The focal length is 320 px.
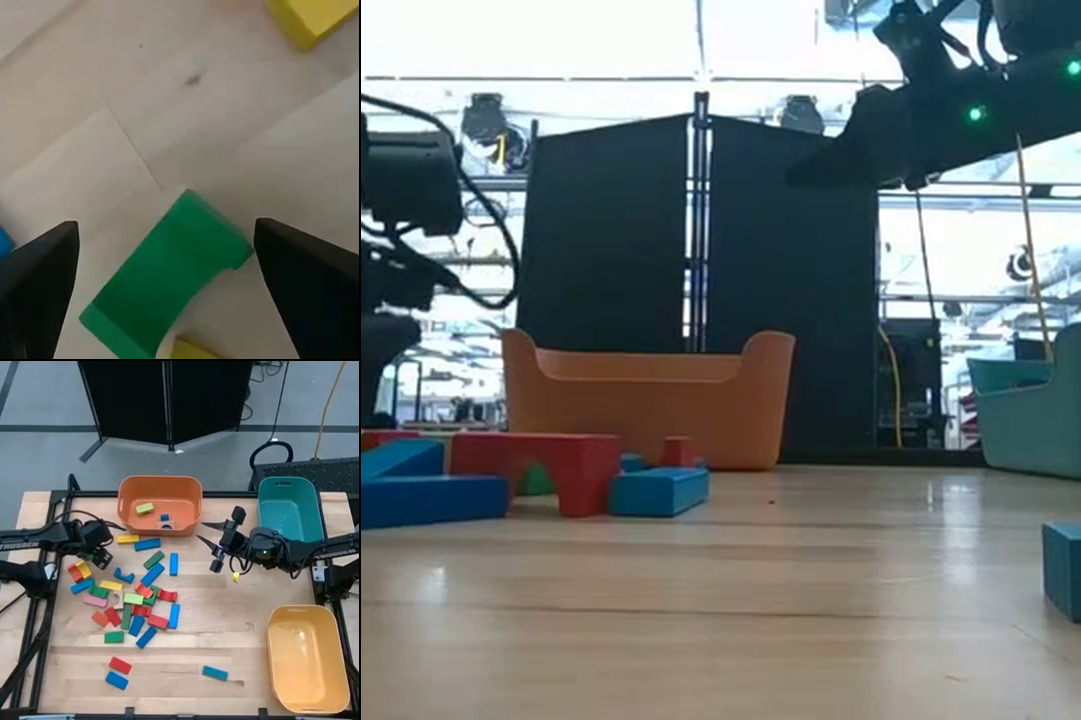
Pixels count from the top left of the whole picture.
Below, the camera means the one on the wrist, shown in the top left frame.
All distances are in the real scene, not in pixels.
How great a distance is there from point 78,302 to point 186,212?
0.227ft

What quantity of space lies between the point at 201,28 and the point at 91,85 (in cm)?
5.1

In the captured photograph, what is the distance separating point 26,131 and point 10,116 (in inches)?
0.42

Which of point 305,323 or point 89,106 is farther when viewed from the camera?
point 89,106

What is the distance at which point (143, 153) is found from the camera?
135mm

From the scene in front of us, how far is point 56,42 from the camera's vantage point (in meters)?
0.136

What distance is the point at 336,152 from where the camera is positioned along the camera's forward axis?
0.131 m

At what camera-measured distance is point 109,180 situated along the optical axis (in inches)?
5.35

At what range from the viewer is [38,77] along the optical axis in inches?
5.37

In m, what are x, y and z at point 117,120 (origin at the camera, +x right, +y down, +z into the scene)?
(-0.026, -0.025, 0.135)

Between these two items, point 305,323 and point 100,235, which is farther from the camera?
point 100,235

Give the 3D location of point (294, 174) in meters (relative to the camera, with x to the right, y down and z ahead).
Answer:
(0.044, -0.002, 0.132)

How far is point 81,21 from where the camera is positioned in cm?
13.5

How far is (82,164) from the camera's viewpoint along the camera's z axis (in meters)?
0.136

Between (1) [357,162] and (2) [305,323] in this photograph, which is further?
(1) [357,162]

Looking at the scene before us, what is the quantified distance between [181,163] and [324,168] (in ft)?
0.177

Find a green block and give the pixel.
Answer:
(168, 264)

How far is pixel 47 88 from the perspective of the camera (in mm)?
136
